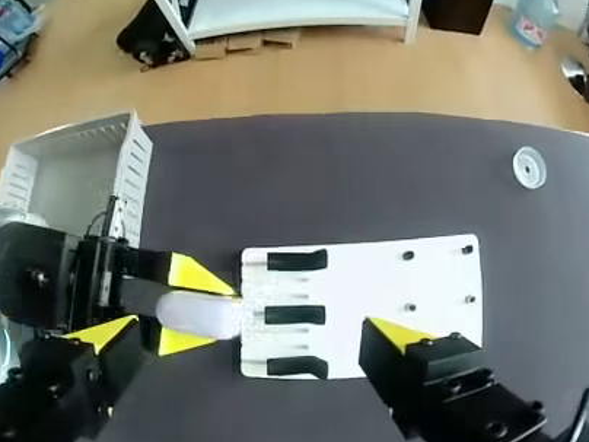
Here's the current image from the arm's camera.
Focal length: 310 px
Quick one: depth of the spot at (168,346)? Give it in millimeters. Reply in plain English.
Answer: I'd say 165 mm.
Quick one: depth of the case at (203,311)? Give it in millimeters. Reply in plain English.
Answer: I'd say 154 mm.
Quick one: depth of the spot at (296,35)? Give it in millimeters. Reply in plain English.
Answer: I'd say 1327 mm.
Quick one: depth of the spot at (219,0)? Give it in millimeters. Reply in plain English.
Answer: I'd say 1320 mm.
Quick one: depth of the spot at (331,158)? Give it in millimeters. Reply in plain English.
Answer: I'd say 394 mm.
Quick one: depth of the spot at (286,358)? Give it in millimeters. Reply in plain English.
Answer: I'd say 321 mm.
